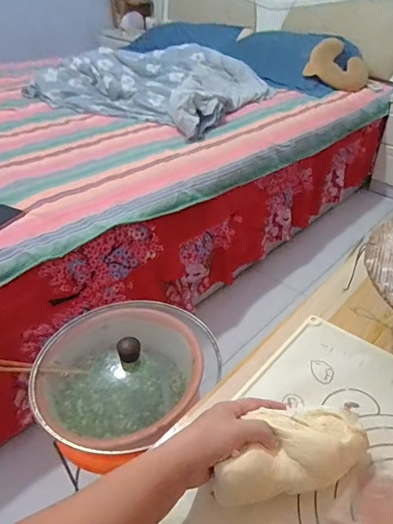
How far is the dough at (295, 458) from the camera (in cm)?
40.9
